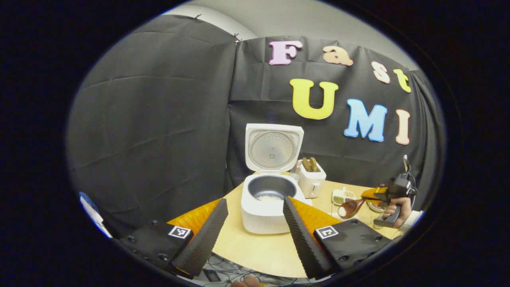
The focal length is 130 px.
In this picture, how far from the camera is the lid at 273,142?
56.7 centimetres, roughly.
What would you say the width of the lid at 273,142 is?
About 25.8 centimetres across.
